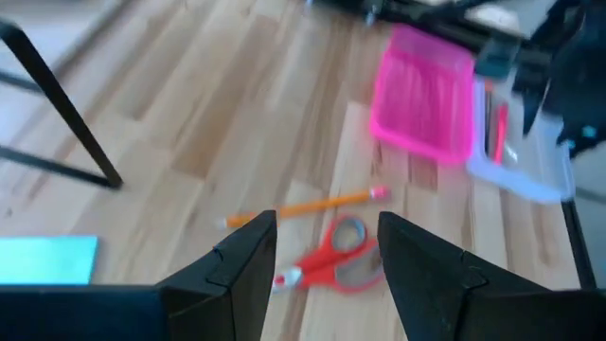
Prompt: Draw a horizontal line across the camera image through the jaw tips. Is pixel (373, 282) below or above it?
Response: Pixel (373, 282) appears below the jaw tips in the camera image.

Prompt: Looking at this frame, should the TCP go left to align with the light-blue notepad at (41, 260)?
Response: yes

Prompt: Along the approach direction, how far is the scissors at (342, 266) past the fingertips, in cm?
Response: Along the tool axis, the scissors at (342, 266) sits beyond the tool tip by 16.0 cm.

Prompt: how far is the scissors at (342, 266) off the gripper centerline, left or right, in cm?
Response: The lateral offset of the scissors at (342, 266) from the gripper fingertips is 2.6 cm to the right.

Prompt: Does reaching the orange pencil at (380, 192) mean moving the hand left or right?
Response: Horizontally, the orange pencil at (380, 192) is offset from the gripper to the right.

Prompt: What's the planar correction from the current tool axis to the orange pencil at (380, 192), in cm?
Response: In the gripper's frame, pointing the fingers straight at the orange pencil at (380, 192) calls for a shift of 7.7 cm to the right and 8.9 cm down.

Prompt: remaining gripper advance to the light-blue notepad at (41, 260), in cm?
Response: Projected onto the approach axis, the distance from the fingertips to the light-blue notepad at (41, 260) comes to 11.8 cm.

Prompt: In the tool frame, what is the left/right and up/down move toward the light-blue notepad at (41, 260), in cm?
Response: To line the gripper up with the light-blue notepad at (41, 260) in its own frame, it should move 23.3 cm to the left and 10.0 cm down.

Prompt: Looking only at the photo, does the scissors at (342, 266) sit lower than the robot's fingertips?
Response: Yes.

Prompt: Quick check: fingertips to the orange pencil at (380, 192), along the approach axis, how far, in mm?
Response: The fingertips would come level with the orange pencil at (380, 192) after a forward move of 236 mm.

